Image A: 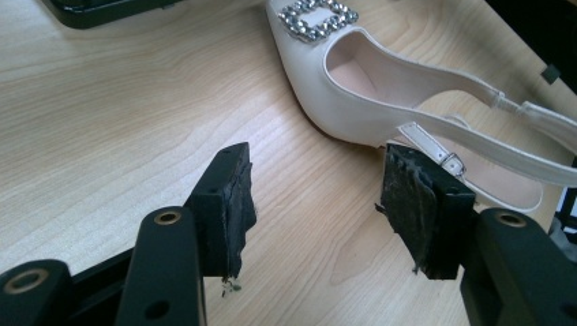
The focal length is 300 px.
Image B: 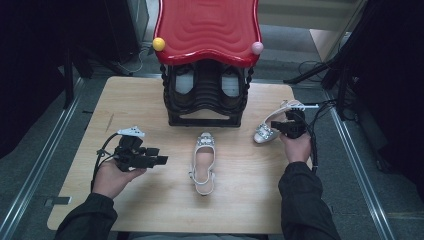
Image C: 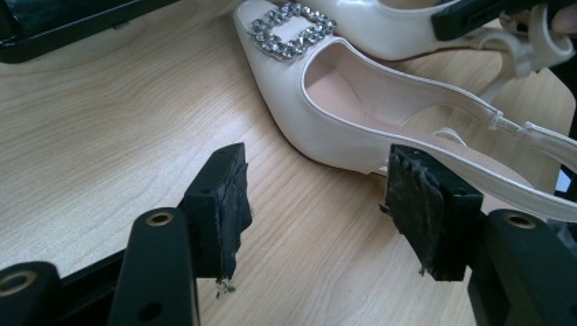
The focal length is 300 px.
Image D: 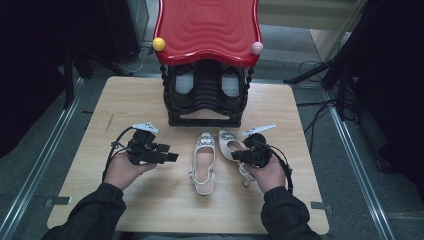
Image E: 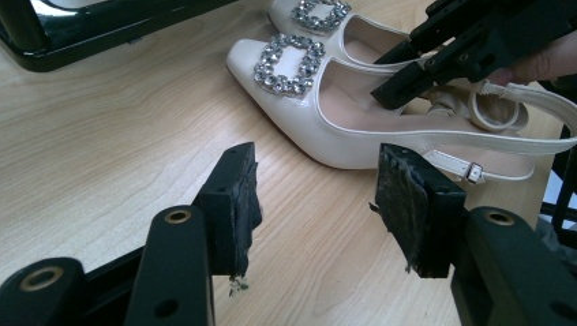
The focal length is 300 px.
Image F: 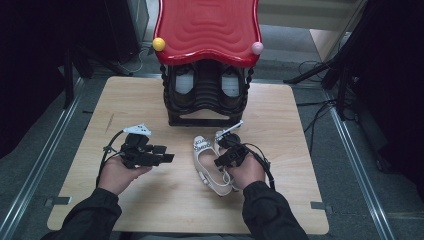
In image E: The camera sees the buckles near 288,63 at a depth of 21 centimeters.
